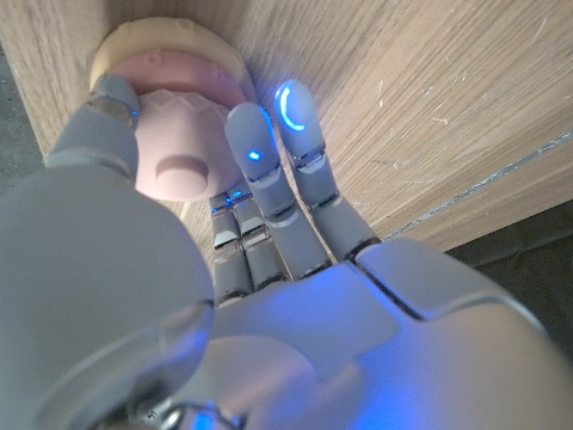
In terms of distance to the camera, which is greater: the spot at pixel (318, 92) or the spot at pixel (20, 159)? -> The spot at pixel (20, 159)
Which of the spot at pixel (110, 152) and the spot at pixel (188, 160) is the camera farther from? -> The spot at pixel (188, 160)
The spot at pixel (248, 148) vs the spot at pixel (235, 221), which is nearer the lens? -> The spot at pixel (248, 148)
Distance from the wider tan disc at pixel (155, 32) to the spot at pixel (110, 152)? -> Around 7.1 cm
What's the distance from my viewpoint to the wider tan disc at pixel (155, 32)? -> Around 11.7 cm
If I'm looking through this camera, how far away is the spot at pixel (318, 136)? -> Around 10.7 cm
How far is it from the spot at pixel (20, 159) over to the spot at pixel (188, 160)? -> Around 107.2 cm
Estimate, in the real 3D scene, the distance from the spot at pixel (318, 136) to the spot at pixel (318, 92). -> Around 9.2 cm
